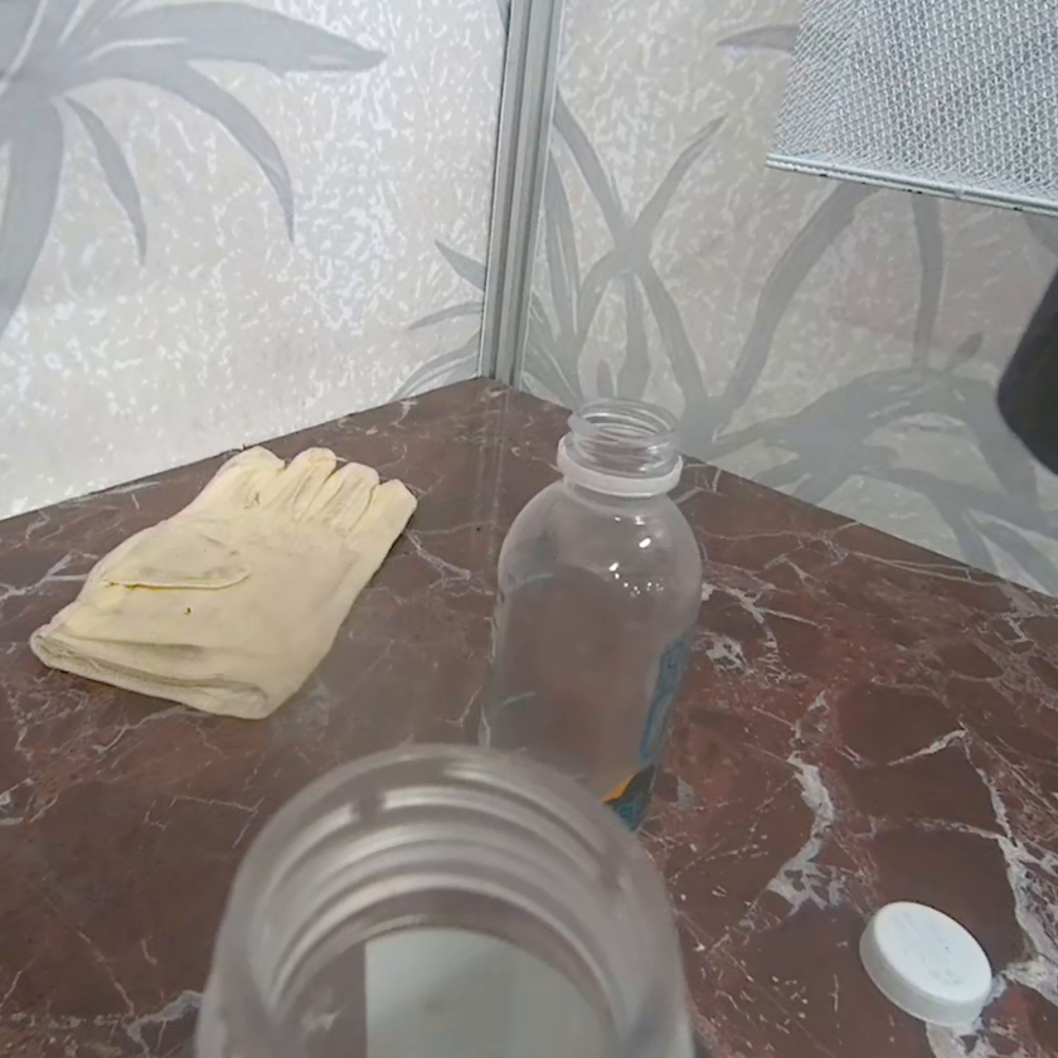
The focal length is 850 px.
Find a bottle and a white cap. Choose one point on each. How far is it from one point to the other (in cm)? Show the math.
Bottle: at (600, 572), depth ≈ 28.4 cm
White cap: at (927, 961), depth ≈ 29.7 cm
Offset across the image ≈ 17.3 cm
Depth offset = 29.7 - 28.4 = 1.3 cm
Straight-line distance = sqrt(offset across the image^2 + depth offset^2) = sqrt(17.3^2 + 1.3^2) = 17.3 cm
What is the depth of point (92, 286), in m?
0.55
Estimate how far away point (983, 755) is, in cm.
41.0
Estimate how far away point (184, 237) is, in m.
0.59
